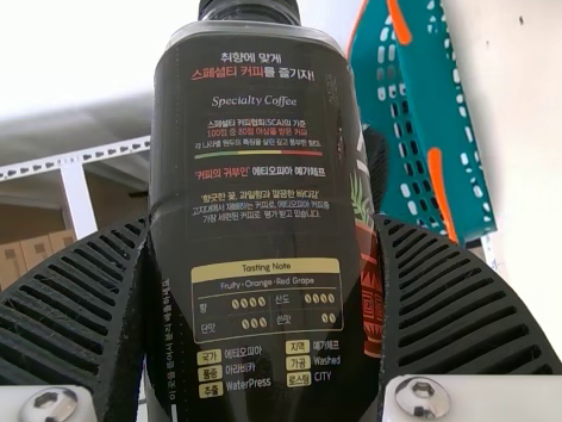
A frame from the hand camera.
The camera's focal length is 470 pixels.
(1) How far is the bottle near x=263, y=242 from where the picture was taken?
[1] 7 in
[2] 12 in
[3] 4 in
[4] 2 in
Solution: 3
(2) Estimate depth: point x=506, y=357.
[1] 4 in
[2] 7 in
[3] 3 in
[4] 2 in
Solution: 3
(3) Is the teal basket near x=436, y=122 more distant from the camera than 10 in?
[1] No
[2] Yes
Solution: 2
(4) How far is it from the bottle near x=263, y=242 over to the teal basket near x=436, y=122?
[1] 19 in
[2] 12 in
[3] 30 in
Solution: 1
